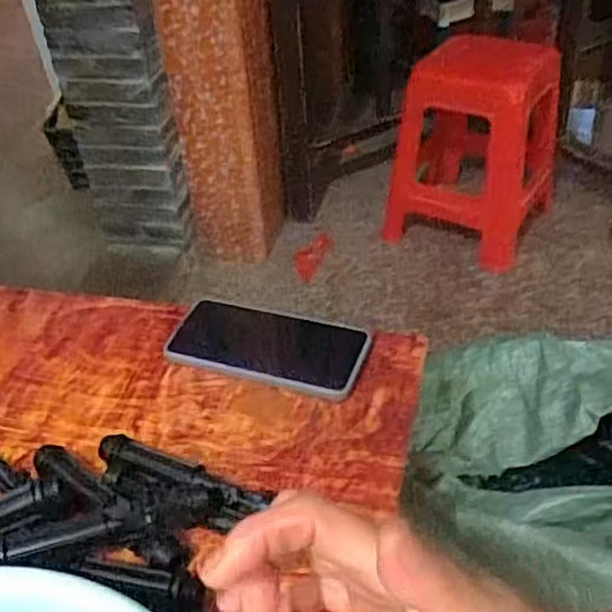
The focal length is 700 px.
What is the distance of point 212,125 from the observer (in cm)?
159.1

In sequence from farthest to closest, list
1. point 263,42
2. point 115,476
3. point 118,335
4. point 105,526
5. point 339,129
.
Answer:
point 339,129, point 263,42, point 118,335, point 115,476, point 105,526

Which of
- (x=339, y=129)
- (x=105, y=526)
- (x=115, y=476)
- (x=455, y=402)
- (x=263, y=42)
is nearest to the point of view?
(x=105, y=526)

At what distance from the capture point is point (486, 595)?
216 millimetres

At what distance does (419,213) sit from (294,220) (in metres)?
0.35

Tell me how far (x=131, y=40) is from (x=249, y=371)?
40.25 inches

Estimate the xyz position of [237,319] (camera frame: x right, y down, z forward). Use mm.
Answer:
(-60, 12, 607)

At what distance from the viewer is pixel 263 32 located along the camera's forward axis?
1546 mm

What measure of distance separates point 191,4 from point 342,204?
855 mm

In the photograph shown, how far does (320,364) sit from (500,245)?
1.31 metres

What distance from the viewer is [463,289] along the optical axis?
66.16 inches

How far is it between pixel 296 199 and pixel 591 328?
2.771 feet

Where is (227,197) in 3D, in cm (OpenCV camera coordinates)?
(-19.3, -26.1, 171.4)

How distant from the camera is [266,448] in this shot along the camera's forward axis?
51.7 centimetres

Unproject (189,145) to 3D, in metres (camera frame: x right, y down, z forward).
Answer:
(-0.267, -0.361, 1.610)

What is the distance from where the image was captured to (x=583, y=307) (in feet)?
5.24

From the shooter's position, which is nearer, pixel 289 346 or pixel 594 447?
pixel 289 346

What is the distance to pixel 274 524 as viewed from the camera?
23.1 cm

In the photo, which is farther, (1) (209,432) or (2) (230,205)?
(2) (230,205)

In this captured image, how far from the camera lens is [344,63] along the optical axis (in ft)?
6.37

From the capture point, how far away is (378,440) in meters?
0.52

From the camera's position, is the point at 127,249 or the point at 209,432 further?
the point at 127,249

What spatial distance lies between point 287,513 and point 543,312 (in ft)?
4.83
